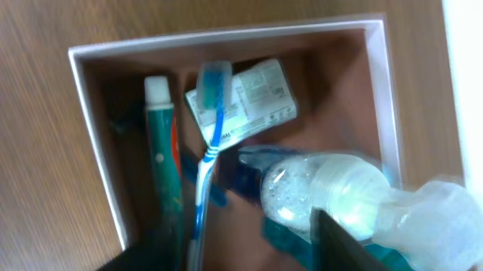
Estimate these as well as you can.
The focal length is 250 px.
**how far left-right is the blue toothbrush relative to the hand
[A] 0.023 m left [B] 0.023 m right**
[A]

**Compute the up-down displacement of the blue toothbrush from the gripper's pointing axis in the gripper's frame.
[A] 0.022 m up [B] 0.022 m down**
[A]

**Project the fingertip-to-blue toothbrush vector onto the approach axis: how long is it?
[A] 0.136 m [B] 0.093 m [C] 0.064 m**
[A]

